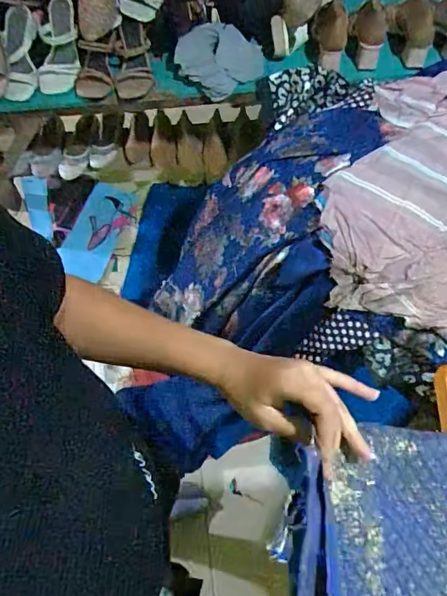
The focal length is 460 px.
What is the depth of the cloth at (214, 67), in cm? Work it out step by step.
Opposite edges: (191, 29), (255, 82)
Physical size ≈ 19.5 cm
Size in the image = sqrt((255 - 191)^2 + (82 - 29)^2) = 83 px
Depth = focal length * physical size / size in the image = 460 * 19.5 / 83 = 108.1 cm
